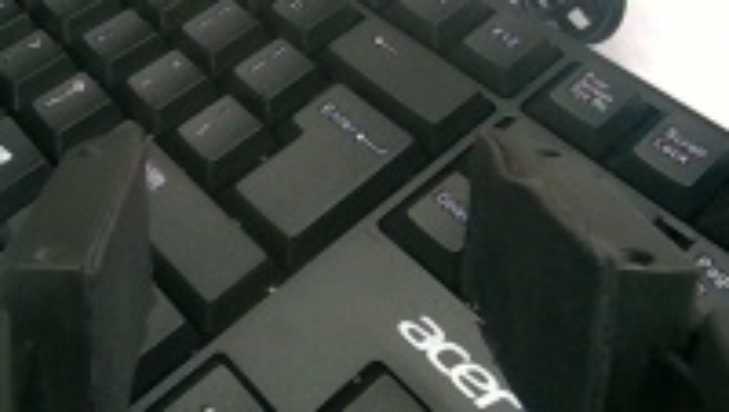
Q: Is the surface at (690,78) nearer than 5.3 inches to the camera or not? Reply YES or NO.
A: NO
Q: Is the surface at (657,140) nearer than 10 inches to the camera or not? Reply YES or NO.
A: YES
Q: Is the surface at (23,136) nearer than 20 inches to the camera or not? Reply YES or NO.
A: YES
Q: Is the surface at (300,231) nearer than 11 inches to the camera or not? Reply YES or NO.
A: YES
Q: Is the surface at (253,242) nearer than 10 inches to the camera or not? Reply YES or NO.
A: YES
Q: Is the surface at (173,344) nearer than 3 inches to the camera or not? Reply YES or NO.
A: NO
